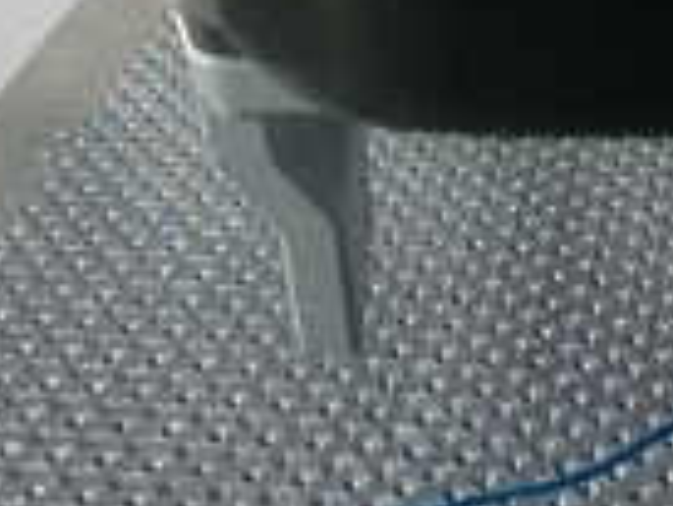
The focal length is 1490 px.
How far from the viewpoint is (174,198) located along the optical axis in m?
0.747

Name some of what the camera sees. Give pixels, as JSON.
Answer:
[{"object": "blue cable", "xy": [537, 488]}]

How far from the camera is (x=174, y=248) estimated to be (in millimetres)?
714

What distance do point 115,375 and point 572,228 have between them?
8.64 inches

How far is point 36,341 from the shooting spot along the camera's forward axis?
2.188ft

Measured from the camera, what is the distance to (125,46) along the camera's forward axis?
0.877 metres

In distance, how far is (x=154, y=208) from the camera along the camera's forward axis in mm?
741

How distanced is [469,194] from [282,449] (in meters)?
0.190

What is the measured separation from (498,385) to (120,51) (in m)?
0.364

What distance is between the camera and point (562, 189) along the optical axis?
72.3 cm

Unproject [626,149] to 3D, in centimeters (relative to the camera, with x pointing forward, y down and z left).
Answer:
(74.8, -5.3, -14.7)

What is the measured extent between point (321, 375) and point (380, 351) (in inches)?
1.09

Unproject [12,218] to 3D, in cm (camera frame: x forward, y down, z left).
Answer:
(74.6, -1.7, 15.5)

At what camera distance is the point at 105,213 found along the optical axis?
0.742 meters

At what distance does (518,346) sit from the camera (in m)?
0.634
